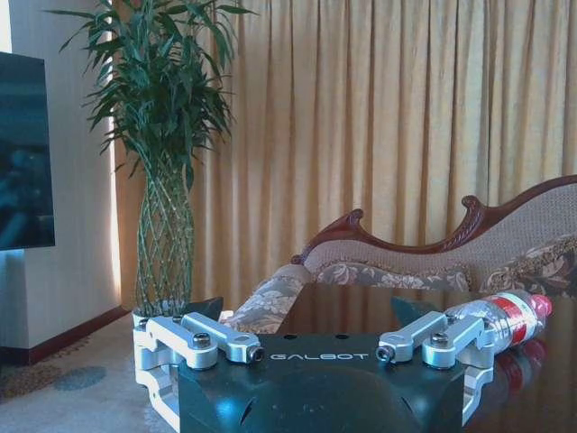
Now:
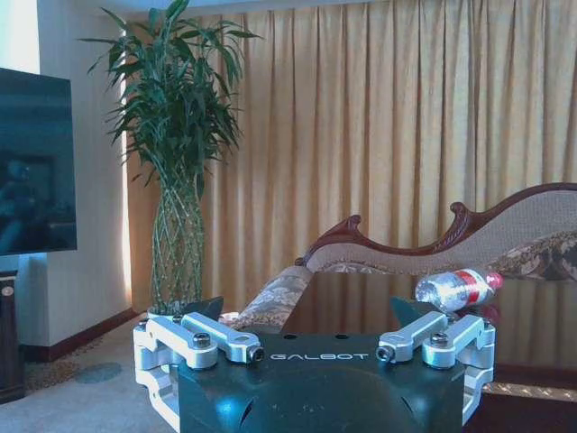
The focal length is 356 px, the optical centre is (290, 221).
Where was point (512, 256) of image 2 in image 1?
[532, 256]
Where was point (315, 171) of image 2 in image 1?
[315, 161]
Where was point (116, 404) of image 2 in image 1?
[95, 415]
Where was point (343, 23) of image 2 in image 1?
out of view
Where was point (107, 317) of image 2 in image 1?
[94, 316]
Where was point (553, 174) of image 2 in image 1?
[573, 165]
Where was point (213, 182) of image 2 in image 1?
[205, 173]
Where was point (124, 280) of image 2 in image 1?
[113, 278]
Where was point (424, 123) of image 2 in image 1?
[433, 108]
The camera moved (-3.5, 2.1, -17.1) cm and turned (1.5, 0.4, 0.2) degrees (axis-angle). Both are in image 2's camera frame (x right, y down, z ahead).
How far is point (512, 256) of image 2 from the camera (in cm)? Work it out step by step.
In image 1: (532, 256)
Lens distortion: small
Corrected for the turn = (532, 256) rotated by (-1.5, -0.4, -0.2) degrees = (529, 264)
Parallax in x = 529 − 512 = 17 px
Pixels from centre = 529 − 290 = 239 px
Depth = (focal length × move right − pixels from centre × move ahead) ÷ parallax = (356 × (-3.5) − 239 × (-17.1)) ÷ 17 = (-1246 − (-4086.9)) ÷ 17 = 2840.9 ÷ 17 = 167.1 cm
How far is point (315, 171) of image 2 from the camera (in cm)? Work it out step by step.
In image 1: (315, 161)
Lens distortion: small
Corrected for the turn = (315, 161) rotated by (-1.5, -0.4, -0.2) degrees = (312, 170)
Parallax in x = 312 − 315 = -3 px, too small to triangulate
Estimated depth ≈ 259.2 cm
